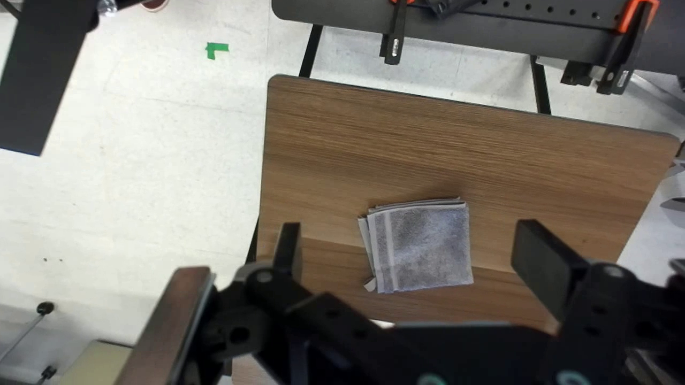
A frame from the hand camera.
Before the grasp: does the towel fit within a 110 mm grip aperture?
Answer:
no
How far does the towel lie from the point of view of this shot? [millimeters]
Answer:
about 695 mm
